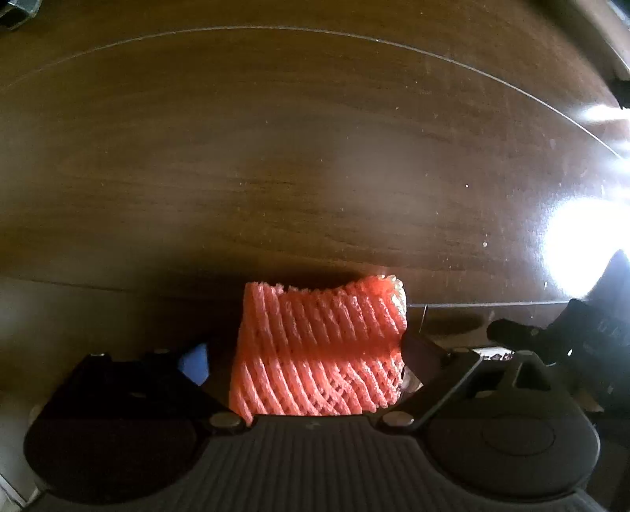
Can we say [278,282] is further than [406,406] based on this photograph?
Yes

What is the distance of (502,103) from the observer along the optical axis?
0.13 meters

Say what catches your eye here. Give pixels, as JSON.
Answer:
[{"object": "orange foam fruit net", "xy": [319, 349]}]

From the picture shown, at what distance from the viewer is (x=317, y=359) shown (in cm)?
12.7

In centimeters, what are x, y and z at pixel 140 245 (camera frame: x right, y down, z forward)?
(-9.1, -0.9, 13.8)

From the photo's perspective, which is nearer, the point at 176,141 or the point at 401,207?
the point at 176,141

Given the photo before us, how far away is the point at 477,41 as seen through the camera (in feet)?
0.39

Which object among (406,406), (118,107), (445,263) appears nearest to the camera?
(406,406)

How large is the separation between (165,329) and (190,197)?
0.258 feet

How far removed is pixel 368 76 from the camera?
0.410 ft

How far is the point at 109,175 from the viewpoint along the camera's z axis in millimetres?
125

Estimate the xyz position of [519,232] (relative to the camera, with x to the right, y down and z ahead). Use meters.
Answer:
(0.139, -0.020, 0.160)

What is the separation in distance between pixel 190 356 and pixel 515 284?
0.667 feet

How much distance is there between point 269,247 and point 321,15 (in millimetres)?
127

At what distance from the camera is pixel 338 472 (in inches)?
1.77

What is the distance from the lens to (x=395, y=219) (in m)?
0.15

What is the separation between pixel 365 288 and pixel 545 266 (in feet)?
0.50

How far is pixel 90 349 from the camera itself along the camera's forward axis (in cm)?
15.3
